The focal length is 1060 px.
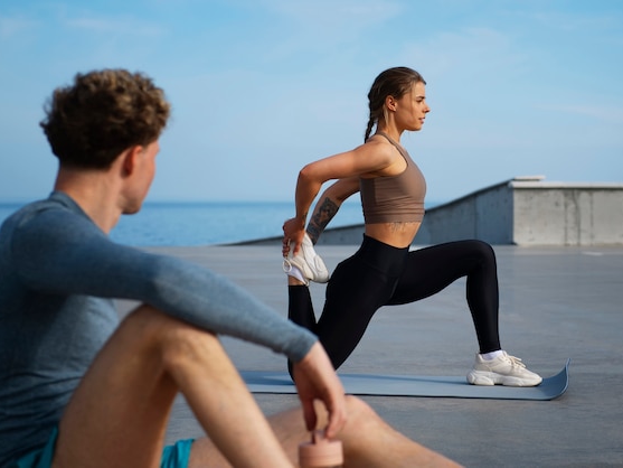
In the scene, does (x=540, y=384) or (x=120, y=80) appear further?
(x=540, y=384)

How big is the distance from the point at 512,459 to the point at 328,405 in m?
1.79

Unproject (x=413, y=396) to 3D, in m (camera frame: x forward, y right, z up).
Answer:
(4.91, 0.47, -0.75)

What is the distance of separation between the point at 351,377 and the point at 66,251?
3593 mm

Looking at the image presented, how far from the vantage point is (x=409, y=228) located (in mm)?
4841

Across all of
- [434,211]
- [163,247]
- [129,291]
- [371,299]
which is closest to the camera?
[129,291]

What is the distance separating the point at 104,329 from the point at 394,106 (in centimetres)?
298

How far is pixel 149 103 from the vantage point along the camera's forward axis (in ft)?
6.85

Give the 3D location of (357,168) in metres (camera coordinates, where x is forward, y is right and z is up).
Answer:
(4.67, 0.20, 0.29)

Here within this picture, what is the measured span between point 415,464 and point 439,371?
3400 mm

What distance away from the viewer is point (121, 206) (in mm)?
2193

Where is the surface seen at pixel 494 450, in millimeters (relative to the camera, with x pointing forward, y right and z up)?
(3851, 665, -784)

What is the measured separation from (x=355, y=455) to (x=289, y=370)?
2.81m

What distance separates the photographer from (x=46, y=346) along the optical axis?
208 centimetres

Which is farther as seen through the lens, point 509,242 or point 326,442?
point 509,242

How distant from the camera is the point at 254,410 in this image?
195 centimetres

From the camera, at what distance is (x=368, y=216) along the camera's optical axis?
4.85 meters

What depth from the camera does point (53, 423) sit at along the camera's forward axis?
6.99ft

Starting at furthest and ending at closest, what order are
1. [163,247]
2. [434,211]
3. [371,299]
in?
[434,211] → [163,247] → [371,299]

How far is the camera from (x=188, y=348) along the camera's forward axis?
1.92 meters

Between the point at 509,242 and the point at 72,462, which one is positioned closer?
the point at 72,462

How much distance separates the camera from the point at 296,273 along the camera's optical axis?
4.88 m

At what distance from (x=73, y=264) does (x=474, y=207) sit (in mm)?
21149
